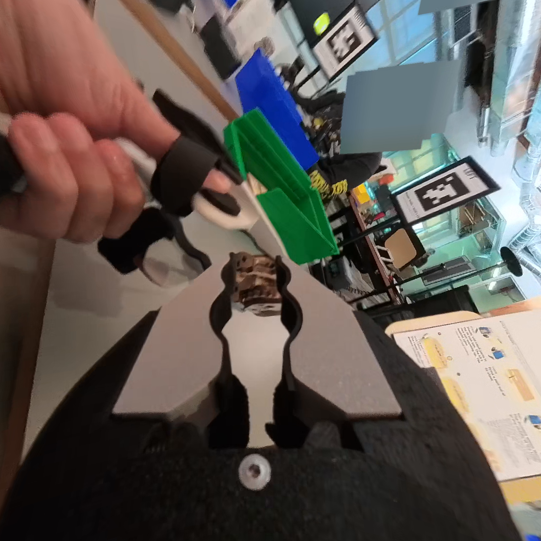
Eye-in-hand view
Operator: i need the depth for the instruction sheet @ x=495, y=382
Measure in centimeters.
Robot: Around 55.3 centimeters.
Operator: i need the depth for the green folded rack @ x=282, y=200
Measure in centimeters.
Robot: Around 45.5 centimeters.
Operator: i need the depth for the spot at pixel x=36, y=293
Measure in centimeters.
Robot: Around 18.7 centimeters.
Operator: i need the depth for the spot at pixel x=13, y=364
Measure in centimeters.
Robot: Around 15.9 centimeters.
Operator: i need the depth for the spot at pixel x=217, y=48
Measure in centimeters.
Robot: Around 67.2 centimeters.
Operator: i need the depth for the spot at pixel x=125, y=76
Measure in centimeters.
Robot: Around 11.9 centimeters.
